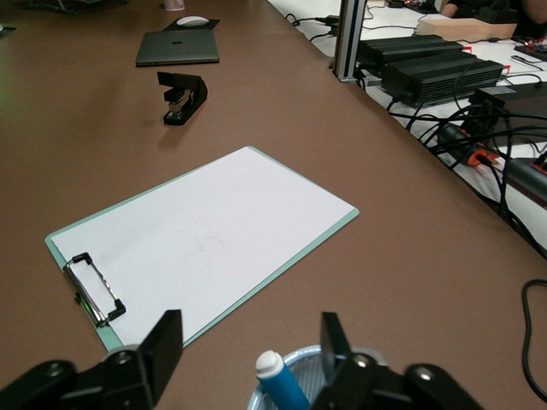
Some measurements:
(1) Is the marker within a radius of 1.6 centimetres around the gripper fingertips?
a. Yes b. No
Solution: b. No
